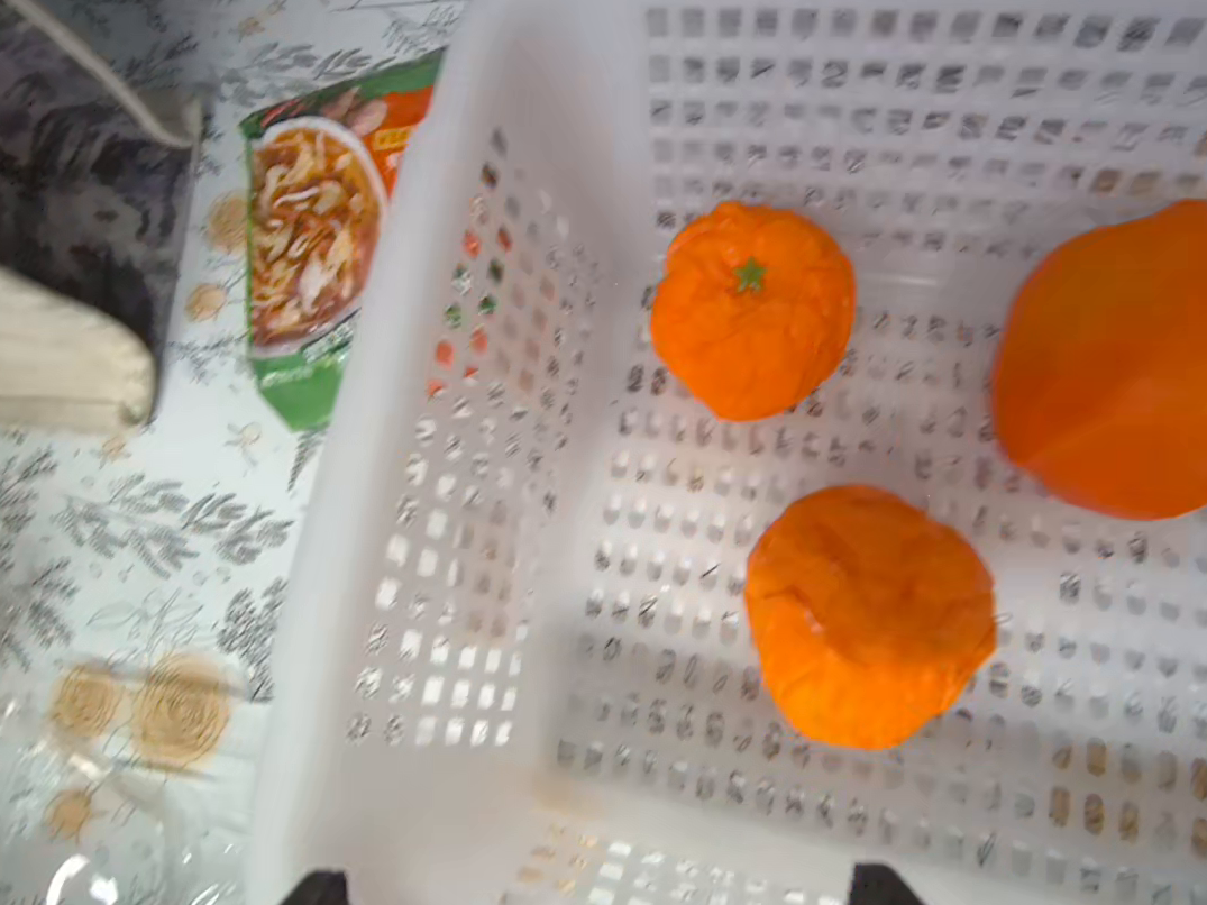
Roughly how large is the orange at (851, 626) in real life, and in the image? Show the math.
True span ~ 6.4 cm
Edge pixels: (785, 715), (932, 520)
Span in pixels = sqrt((932 - 785)**2 + (715 - 520)**2) = 244 px
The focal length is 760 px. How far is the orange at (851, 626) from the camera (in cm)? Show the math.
Distance = focal length * true span / span in pixels = 760 * 6.4 / 244 = 19.9 cm
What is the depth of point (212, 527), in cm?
30.7
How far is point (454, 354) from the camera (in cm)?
20.8
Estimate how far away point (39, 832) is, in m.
0.287
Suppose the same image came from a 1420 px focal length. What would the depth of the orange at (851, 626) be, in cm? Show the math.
Distance = focal length * true span / span in pixels = 1420 * 6.4 / 244 = 37.2 cm
